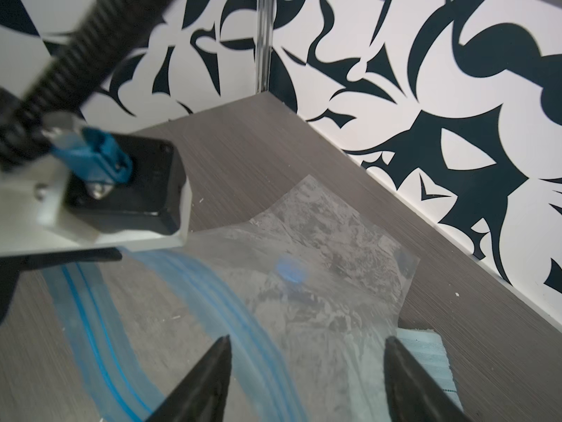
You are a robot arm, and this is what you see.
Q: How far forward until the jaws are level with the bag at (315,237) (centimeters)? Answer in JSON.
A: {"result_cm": 33.3}
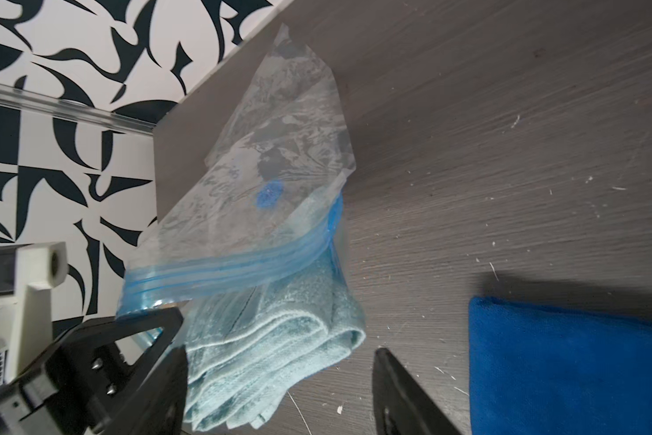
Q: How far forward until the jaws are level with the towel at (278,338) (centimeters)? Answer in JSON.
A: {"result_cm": 6.1}
